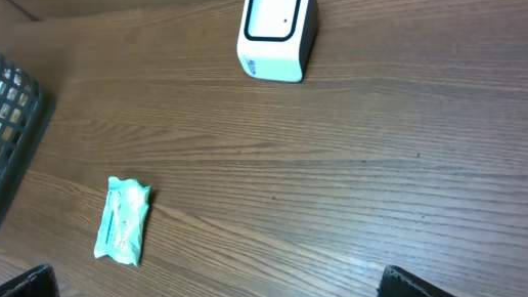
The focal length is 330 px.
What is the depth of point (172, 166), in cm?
51.5
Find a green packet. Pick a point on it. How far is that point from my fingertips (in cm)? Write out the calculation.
Where the fingertips would meet: pixel (215, 283), depth ≈ 9.5 cm
Green packet: pixel (127, 202), depth ≈ 48.7 cm
Ahead = object depth - fingertip depth = 48.7 - 9.5 = 39.2 cm
Right of the fingertips ≈ -13.0 cm
Down from the fingertips ≈ 2.6 cm
Total distance = √(ahead² + right² + down²) = √(39.2² + (-13.0)² + 2.6²) = 41.4 cm
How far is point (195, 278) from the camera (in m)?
0.44
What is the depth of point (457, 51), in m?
0.38
